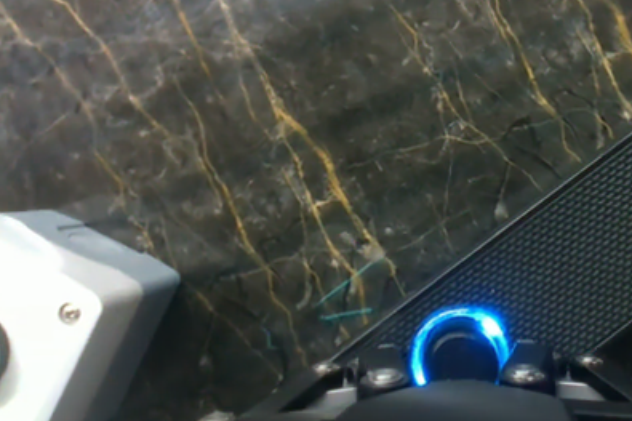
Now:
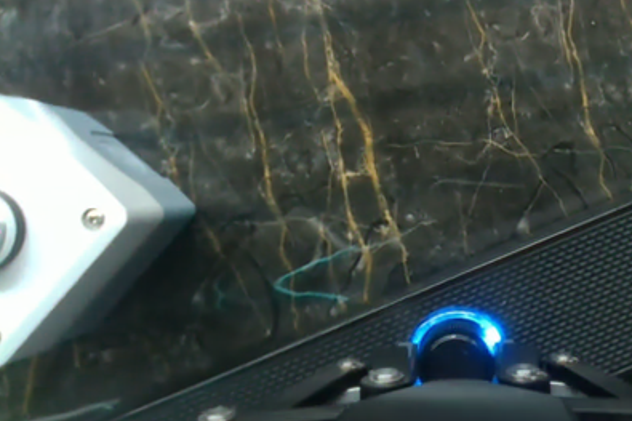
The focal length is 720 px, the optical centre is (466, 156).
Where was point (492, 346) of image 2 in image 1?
[492, 338]
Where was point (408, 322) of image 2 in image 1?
[405, 333]
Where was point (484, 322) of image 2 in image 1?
[478, 315]
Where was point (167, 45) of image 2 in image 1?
[113, 125]
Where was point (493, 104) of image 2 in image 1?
[442, 100]
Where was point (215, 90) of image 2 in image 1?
[169, 156]
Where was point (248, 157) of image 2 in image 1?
[217, 212]
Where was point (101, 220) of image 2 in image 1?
[77, 312]
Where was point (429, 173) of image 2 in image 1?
[397, 183]
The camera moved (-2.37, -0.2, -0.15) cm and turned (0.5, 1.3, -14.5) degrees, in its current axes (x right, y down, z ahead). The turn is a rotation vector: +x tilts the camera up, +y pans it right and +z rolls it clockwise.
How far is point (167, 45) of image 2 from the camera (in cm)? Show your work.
Match in image 1: (113, 125)
Lens distortion: small
Without the rotation = (113, 125) rotated by (-0.5, -1.3, 14.5) degrees = (112, 41)
Parallax in x = 112 - 167 = -55 px
Pixels from centre = 112 - 466 = -354 px
Depth = (focal length * move right - pixels from centre * move ahead) / parallax = (720 * (-2.37) - (-354) * (-0.15)) / (-55) = (-1706.4 - 53.1) / (-55) = -1759.5 / (-55) = 32.0 cm
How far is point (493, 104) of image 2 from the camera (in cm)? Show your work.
Match in image 1: (442, 100)
Lens distortion: small
Without the rotation = (442, 100) rotated by (-0.5, -1.3, 14.5) degrees = (440, 100)
Parallax in x = 440 - 493 = -53 px
Pixels from centre = 440 - 466 = -26 px
Depth = (focal length * move right - pixels from centre * move ahead) / parallax = (720 * (-2.37) - (-26) * (-0.15)) / (-53) = (-1706.4 - 3.9) / (-53) = -1710.3 / (-53) = 32.3 cm
